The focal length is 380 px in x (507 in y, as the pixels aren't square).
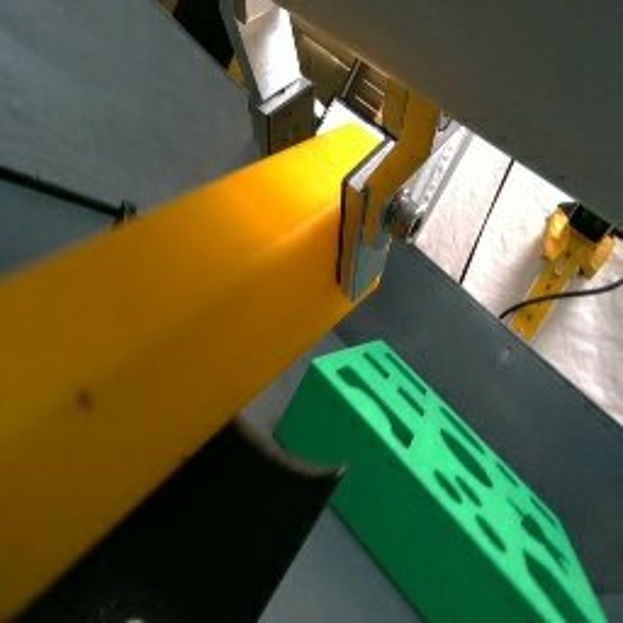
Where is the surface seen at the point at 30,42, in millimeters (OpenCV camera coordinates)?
(-215, -158, 295)

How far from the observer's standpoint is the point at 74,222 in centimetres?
29.4

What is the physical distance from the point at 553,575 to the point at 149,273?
0.301 metres

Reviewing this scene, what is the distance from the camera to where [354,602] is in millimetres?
199

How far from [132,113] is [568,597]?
0.471 metres

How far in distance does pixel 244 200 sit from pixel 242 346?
0.114 ft

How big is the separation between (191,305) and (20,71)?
298 millimetres

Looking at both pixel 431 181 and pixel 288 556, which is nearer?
pixel 288 556

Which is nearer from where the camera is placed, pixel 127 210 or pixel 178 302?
pixel 178 302

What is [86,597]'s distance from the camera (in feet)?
0.379

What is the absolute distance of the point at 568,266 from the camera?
1.671 ft

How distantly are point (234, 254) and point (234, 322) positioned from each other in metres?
0.015

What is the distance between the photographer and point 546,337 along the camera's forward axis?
567 millimetres

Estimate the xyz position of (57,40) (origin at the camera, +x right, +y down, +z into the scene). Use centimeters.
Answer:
(-20.7, -17.1, 31.5)

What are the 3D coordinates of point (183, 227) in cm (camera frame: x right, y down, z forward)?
(-3.5, -1.9, 11.1)

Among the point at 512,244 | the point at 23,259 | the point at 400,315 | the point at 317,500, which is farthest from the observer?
the point at 512,244

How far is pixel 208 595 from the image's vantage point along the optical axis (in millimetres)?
128

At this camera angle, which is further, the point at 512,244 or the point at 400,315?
the point at 512,244

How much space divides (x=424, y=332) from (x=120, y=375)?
1.581ft

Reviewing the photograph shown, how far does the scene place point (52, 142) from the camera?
30.0cm

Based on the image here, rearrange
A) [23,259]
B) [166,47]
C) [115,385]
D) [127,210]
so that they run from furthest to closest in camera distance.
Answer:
1. [166,47]
2. [23,259]
3. [127,210]
4. [115,385]

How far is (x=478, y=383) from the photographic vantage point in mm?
491

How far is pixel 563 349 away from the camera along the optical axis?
558 mm
